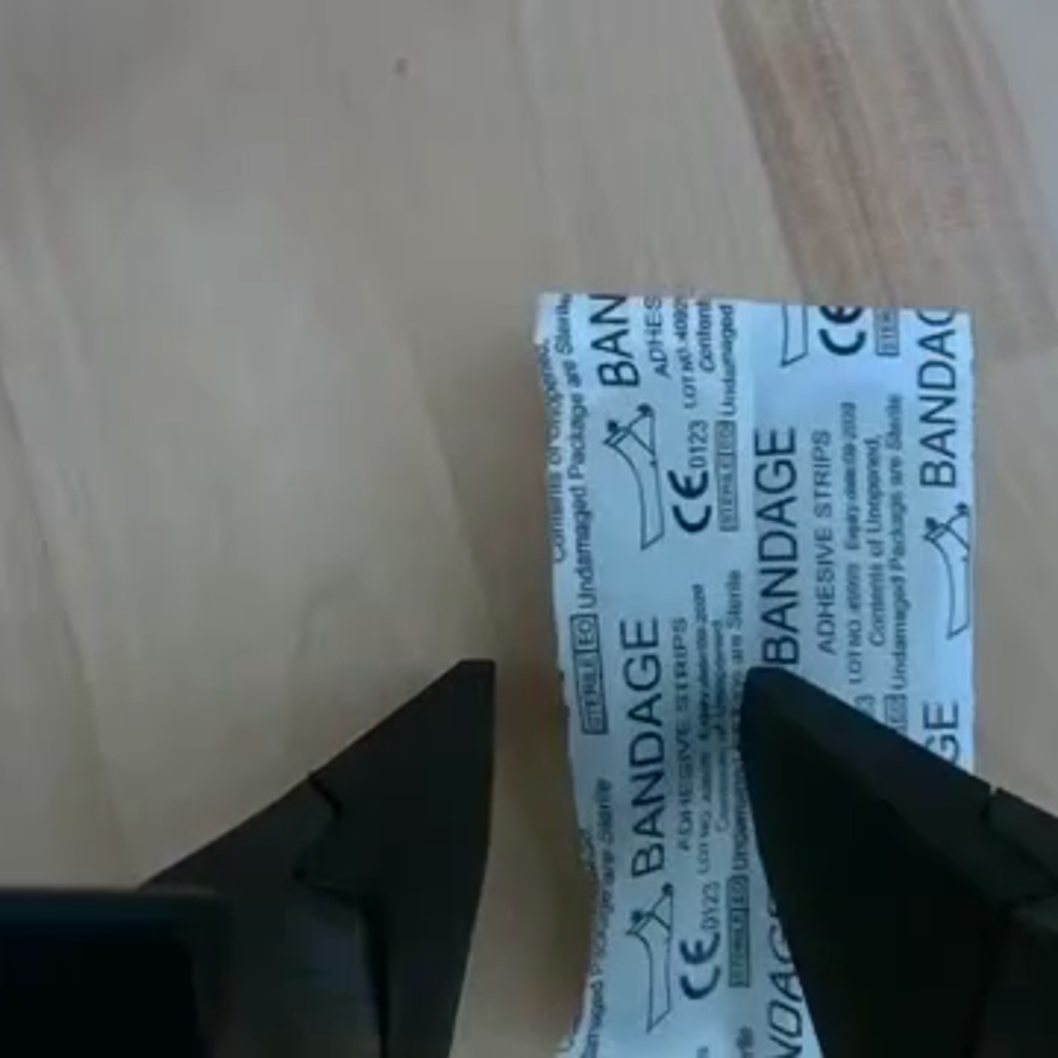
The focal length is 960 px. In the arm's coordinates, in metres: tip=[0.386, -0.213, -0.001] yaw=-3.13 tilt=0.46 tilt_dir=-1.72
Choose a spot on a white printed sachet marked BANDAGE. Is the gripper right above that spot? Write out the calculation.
White printed sachet marked BANDAGE: pixel (756, 501)
Where the gripper would land: (616, 704)
Gap right in the image: about 0.015 m
Gap up in the image: about 0.023 m
Image right, in the arm's axes = (cos(yaw), sin(yaw)) = (cos(-3.13), sin(-3.13)) = (-1.000, -0.012)
Image up, in the arm's axes = (-sin(yaw), cos(yaw)) = (0.012, -1.000)
Move = gap right * image right + gap up * image up = 0.015 * (-1.000, -0.012) + 0.023 * (0.012, -1.000) = (-0.015, -0.023) m
New position = tip + move = (0.386, -0.213) + (-0.015, -0.023) = (0.371, -0.236) m
Distance to move = sqrt((-0.015)^2 + (-0.023)^2) = 0.027 m
Lined up (within 0.02 m)? 0.027 >= 0.02, so no
